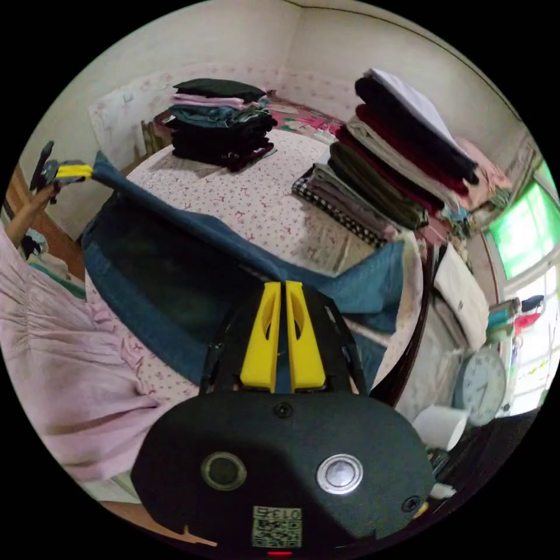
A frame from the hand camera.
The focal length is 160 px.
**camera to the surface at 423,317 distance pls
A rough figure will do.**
Maybe 36 cm.

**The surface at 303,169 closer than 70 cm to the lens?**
yep

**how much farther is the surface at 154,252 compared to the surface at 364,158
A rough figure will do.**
Close to 4 cm.

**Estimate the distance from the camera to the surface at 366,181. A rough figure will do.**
Estimated at 30 cm.

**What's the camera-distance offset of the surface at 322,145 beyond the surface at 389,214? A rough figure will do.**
30 cm farther.

